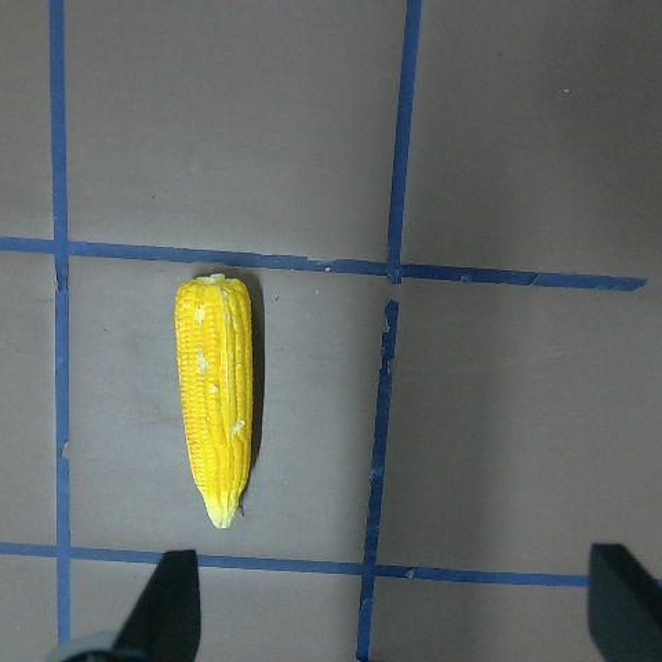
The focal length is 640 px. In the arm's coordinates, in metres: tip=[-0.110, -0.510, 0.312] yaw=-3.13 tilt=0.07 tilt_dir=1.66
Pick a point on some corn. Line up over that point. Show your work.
Corn: pixel (214, 324)
Where the gripper would land: (353, 334)
Error right in the picture ~ -0.093 m
Error up in the picture ~ 0.017 m
Picture right, in the arm's axes = (cos(yaw), sin(yaw)) = (cos(-3.13), sin(-3.13)) = (-1.000, -0.012)
Picture up, in the arm's axes = (-sin(yaw), cos(yaw)) = (0.012, -1.000)
Move = error right * picture right + error up * picture up = -0.093 * (-1.000, -0.012) + 0.017 * (0.012, -1.000) = (0.093, -0.016) m
New position = tip + move = (-0.110, -0.510) + (0.093, -0.016) = (-0.017, -0.526) m
Length of the move = sqrt(0.093**2 + (-0.016)**2) = 0.094 m
Already lined up (within 0.02 m)? 0.094 >= 0.02, so no
